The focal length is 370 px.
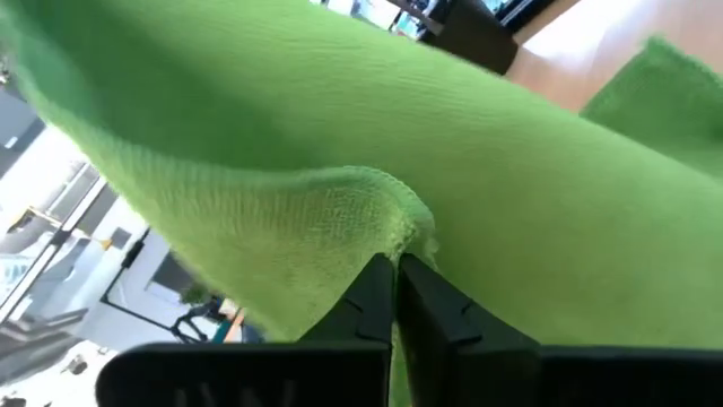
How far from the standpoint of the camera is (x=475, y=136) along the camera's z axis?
0.415ft

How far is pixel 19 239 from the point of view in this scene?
283.9cm

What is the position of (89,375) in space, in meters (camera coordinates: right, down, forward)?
(-2.328, 1.428, 3.060)

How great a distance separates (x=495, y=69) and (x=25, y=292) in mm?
3790

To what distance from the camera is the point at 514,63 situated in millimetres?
448

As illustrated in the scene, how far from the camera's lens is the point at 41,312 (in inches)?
117.93

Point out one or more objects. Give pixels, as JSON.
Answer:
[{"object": "green towel", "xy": [390, 232]}]

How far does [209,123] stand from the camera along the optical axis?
129mm

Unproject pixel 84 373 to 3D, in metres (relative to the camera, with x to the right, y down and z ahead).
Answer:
(-2.363, 1.401, 3.044)

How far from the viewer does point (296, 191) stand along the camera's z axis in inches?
4.39

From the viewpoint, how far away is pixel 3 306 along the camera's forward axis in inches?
106.36

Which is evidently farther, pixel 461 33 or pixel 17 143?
pixel 17 143

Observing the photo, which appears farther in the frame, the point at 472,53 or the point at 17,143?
the point at 17,143

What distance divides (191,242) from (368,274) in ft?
0.247

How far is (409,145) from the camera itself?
12.6 centimetres

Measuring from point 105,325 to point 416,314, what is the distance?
4020 mm

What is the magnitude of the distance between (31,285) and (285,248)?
3.836 m

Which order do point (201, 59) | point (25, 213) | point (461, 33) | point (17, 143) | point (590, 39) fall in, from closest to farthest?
point (201, 59) < point (590, 39) < point (461, 33) < point (17, 143) < point (25, 213)
